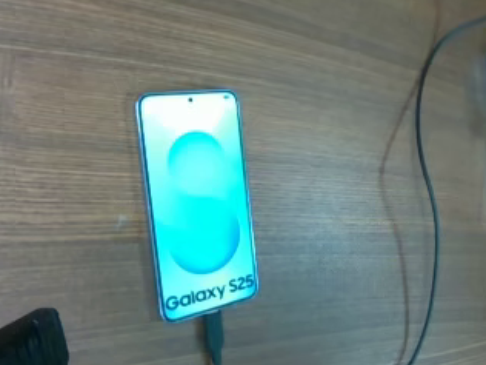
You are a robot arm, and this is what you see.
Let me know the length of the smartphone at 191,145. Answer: roughly 14.5 cm
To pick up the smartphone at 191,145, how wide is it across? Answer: roughly 6.9 cm
